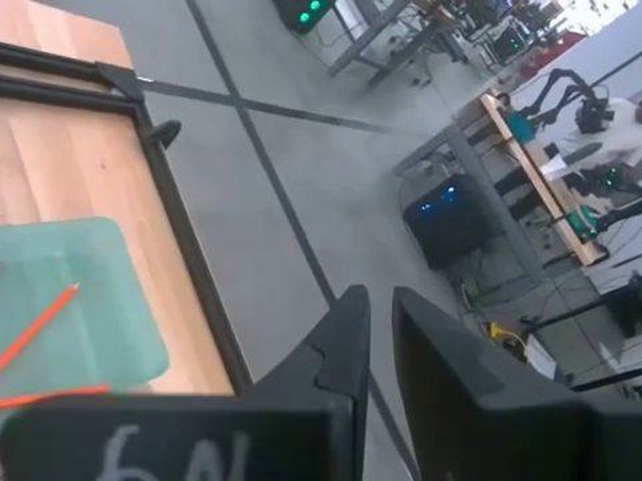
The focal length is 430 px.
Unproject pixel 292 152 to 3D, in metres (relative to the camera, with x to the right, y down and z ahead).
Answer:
(-0.170, -0.518, 2.569)

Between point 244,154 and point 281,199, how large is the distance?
0.303 metres

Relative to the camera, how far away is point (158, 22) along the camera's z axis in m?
2.319

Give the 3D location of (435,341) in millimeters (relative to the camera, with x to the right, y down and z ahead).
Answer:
(19, 17, 73)

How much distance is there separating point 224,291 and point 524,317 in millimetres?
2932

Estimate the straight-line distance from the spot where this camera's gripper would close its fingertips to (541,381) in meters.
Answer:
0.052

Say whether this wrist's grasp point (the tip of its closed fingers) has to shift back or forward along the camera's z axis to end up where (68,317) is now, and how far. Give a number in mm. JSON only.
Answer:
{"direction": "forward", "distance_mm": 362}

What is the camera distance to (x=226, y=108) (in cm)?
233.9

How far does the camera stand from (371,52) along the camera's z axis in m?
3.717

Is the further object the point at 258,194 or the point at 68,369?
the point at 258,194

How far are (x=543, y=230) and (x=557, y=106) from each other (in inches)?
39.14

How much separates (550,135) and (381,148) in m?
1.260

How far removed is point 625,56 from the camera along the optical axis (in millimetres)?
3167

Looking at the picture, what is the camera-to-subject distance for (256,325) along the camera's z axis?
5.790ft

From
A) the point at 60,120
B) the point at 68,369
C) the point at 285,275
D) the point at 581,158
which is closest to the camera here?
the point at 68,369

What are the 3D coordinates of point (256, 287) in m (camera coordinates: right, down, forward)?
(-0.276, 0.202, 1.861)

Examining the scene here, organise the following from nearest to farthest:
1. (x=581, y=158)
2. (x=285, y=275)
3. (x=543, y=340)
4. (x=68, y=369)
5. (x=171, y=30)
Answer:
(x=68, y=369) < (x=285, y=275) < (x=171, y=30) < (x=581, y=158) < (x=543, y=340)

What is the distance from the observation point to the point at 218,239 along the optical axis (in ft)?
6.056

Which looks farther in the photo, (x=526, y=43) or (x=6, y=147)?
(x=526, y=43)

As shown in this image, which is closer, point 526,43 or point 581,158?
point 581,158

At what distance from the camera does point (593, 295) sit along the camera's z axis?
359.1cm

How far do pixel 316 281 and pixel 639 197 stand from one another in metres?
2.520

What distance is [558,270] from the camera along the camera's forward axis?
113.23 inches

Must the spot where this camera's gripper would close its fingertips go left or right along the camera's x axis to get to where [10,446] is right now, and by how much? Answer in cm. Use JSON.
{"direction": "left", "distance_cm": 3.9}

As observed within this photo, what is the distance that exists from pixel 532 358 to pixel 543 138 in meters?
1.647

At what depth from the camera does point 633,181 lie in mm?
3085

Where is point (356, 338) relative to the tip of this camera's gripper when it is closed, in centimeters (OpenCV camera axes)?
(-0.7, -0.1, -3.3)
